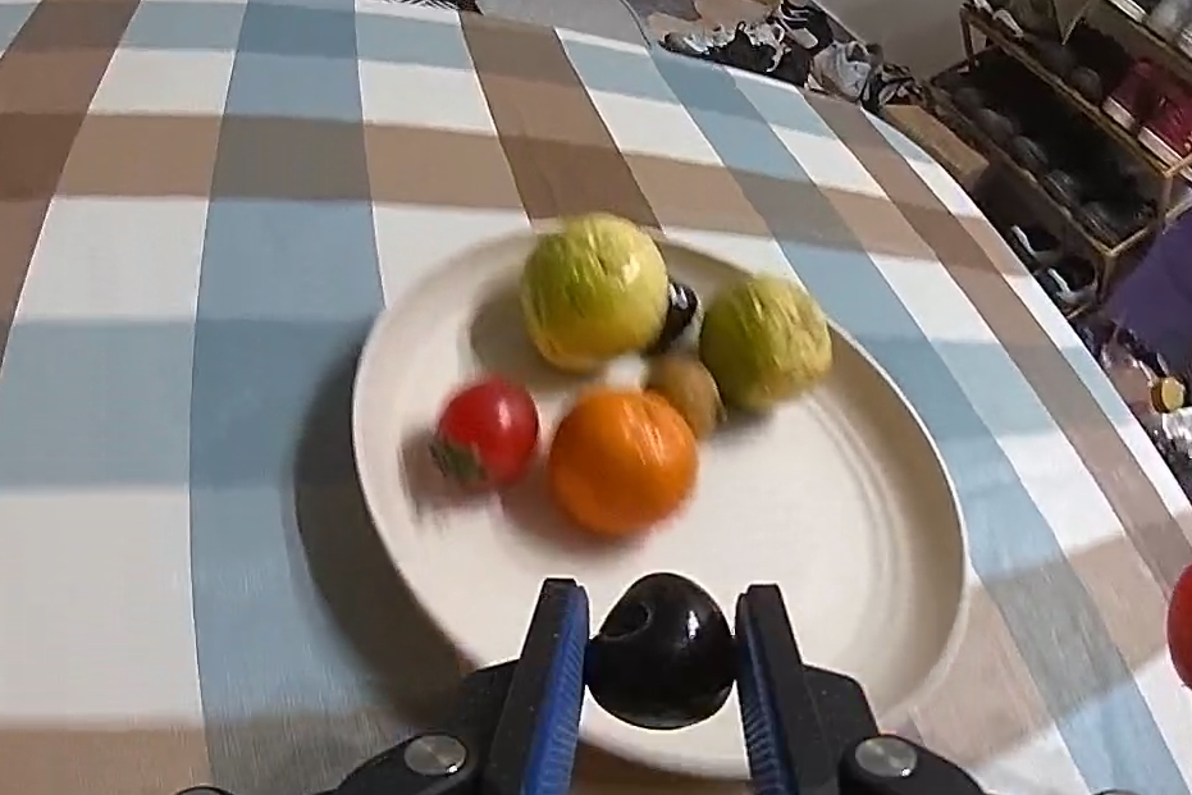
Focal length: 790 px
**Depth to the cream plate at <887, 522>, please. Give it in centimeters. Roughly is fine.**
Somewhere near 26 centimeters.

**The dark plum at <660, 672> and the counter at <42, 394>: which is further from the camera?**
The farther one is the counter.

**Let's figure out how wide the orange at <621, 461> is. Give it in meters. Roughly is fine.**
Probably around 0.04 meters.

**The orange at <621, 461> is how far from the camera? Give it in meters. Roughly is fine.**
It's about 0.20 meters away.

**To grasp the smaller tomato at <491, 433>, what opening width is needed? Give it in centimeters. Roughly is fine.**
3 centimeters or so.

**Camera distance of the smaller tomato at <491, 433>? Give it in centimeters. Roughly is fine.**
That's 20 centimeters.

